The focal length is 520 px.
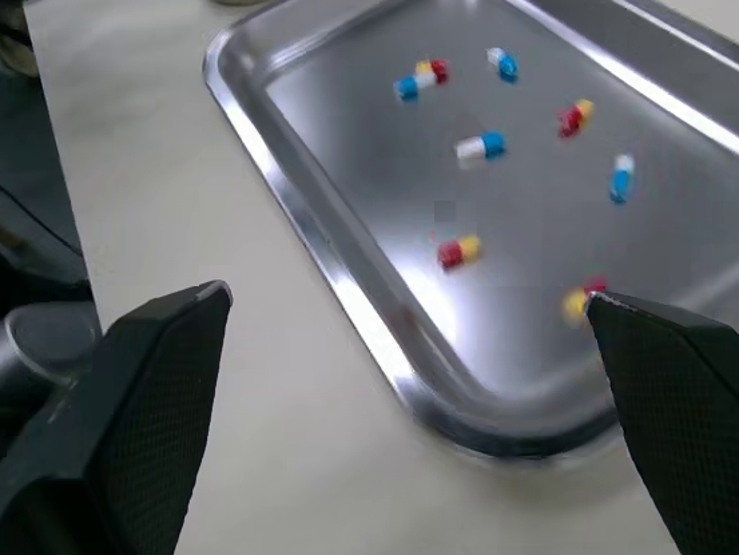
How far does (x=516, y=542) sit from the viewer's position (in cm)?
16.8

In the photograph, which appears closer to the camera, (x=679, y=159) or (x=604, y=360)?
(x=604, y=360)

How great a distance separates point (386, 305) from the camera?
0.212 m

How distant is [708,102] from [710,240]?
7.7 cm

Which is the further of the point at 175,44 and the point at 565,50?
the point at 175,44

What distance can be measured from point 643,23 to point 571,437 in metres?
0.220

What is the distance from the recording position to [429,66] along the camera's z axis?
0.297 metres

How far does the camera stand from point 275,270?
0.815 feet

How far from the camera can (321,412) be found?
208 mm

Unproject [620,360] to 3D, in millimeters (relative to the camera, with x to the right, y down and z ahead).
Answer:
(44, 15, 92)

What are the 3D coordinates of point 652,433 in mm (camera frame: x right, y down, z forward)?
(44, 24, 81)

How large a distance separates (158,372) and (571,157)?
0.758ft

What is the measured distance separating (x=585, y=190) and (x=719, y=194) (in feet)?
0.180

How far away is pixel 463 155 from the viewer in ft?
0.865

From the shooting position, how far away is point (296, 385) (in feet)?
0.709

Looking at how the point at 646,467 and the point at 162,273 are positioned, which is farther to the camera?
the point at 162,273

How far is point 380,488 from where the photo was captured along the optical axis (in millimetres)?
188
